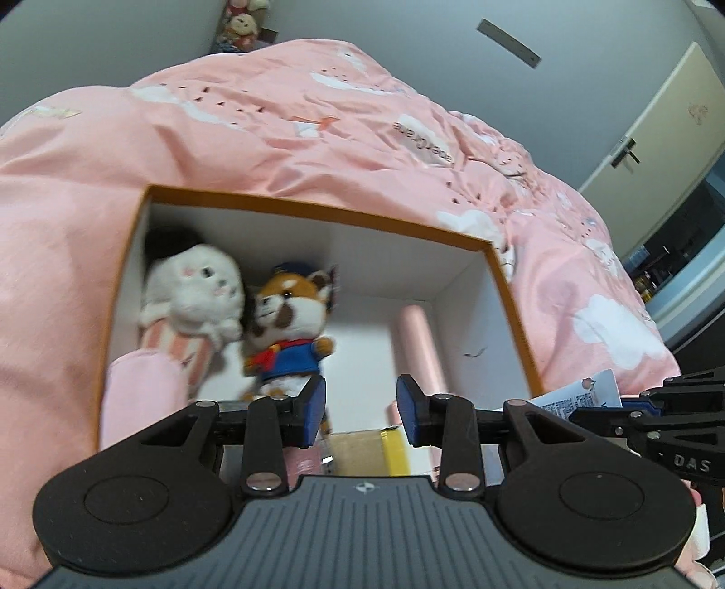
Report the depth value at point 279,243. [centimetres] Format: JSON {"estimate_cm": 26.8}
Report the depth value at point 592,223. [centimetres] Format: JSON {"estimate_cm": 115.3}
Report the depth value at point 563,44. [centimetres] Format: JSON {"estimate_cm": 128.9}
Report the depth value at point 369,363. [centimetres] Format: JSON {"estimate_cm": 31.8}
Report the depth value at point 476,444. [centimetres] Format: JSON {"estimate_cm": 7.4}
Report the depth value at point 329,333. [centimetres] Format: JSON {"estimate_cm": 32.1}
